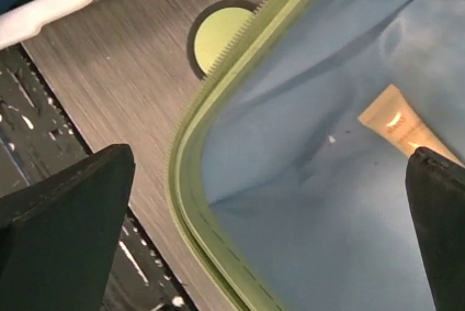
Shifting the gripper to the camera's right: is that moving closer to the small beige tube located at <388, 117>?
Answer: yes
Suppose a hand presses on the camera-view right side of the small beige tube located at <388, 117> and shoves it sideways; will the small beige tube located at <388, 117> go toward the gripper or away from the gripper?
Answer: toward the gripper
